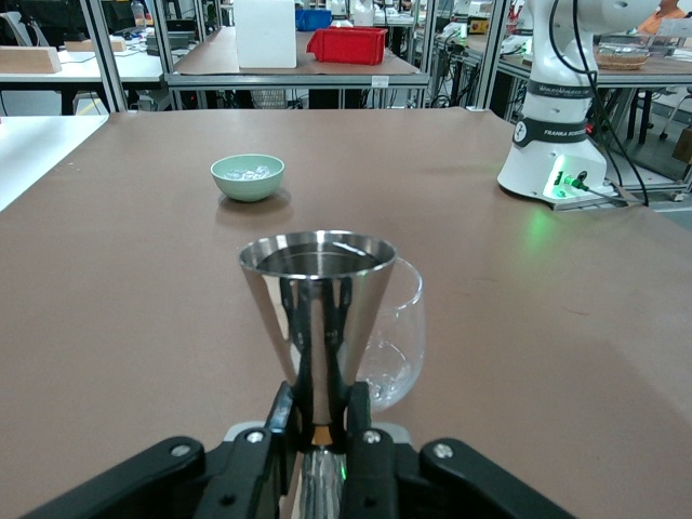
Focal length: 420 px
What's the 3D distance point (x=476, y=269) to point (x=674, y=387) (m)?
0.262
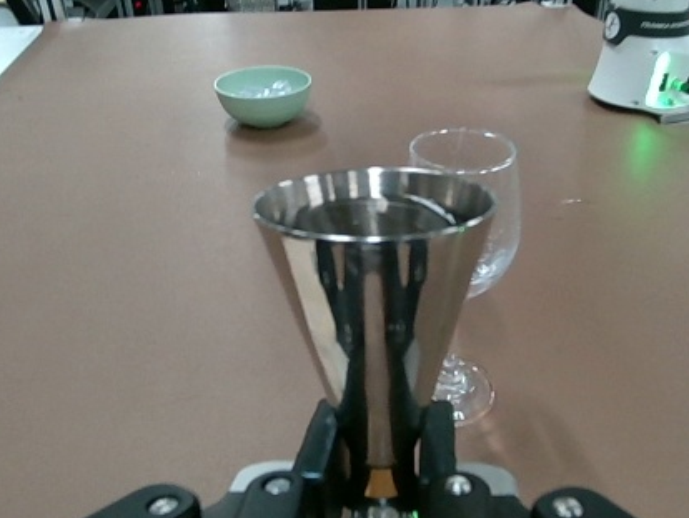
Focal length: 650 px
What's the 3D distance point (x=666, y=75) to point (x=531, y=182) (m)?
0.331
